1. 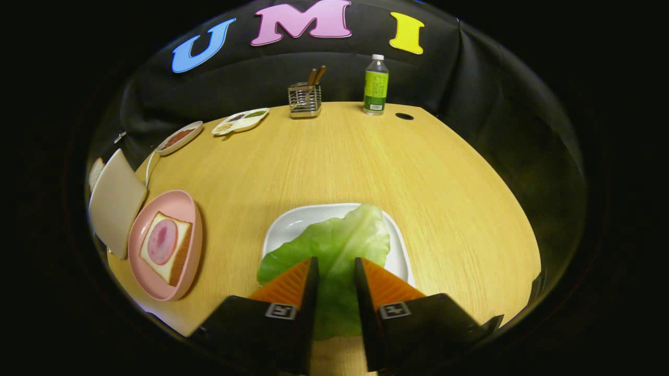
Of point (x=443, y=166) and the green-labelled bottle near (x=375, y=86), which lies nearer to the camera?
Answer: Point (x=443, y=166)
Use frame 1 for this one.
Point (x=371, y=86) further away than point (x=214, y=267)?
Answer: Yes
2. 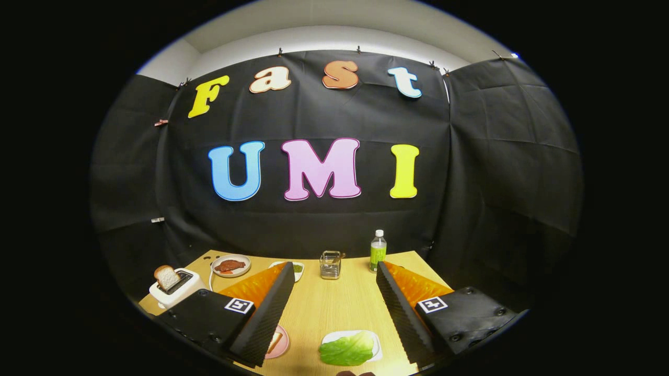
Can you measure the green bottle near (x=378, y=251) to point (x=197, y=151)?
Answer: 41.6 in
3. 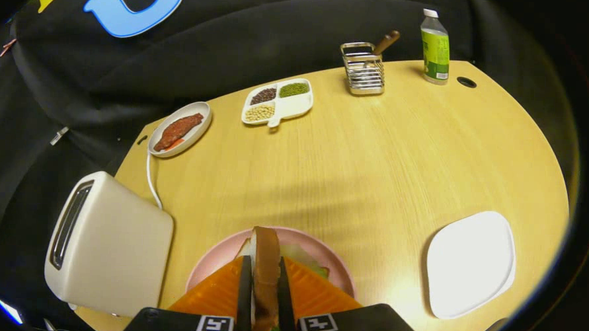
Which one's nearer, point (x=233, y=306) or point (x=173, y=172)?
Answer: Point (x=233, y=306)
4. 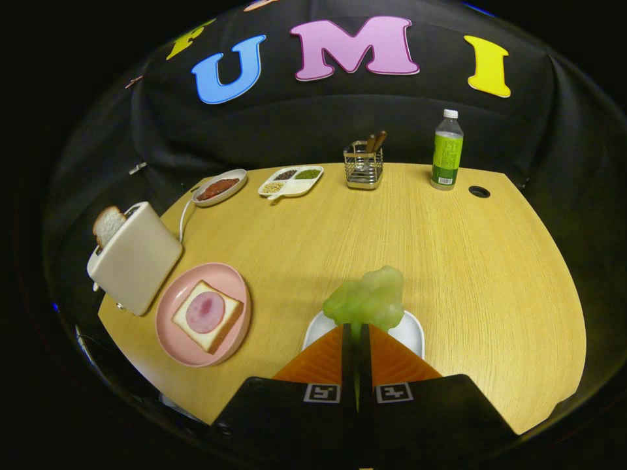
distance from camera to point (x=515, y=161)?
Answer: 18.1 in
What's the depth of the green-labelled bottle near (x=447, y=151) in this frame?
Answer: 13.5 in
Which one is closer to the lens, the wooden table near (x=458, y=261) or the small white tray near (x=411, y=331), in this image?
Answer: The small white tray
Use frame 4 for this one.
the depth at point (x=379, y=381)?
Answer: 2.7 in
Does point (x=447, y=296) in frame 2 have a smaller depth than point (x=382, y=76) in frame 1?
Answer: Yes
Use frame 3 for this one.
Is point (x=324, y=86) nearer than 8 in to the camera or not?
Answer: No
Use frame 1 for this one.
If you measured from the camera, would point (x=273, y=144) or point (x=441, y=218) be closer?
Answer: Point (x=441, y=218)
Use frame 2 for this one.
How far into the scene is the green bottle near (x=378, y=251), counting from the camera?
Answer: 22.8 in
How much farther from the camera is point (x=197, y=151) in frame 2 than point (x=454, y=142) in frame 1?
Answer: 13.0 in
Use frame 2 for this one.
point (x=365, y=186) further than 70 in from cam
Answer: No
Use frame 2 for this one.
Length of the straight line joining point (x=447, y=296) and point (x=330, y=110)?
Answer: 33.9 in
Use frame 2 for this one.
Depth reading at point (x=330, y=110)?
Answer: 28.7 in
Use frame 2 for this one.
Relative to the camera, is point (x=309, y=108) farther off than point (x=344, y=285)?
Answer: Yes
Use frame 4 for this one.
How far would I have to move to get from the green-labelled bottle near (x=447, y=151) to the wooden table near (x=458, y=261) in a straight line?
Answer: 10.3 in
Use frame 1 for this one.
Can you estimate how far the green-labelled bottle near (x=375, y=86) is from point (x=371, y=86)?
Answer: 0.5 in
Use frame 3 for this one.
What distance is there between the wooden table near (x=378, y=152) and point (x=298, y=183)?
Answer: 5.4 in
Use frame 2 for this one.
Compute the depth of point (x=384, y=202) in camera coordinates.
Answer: 32.3 in
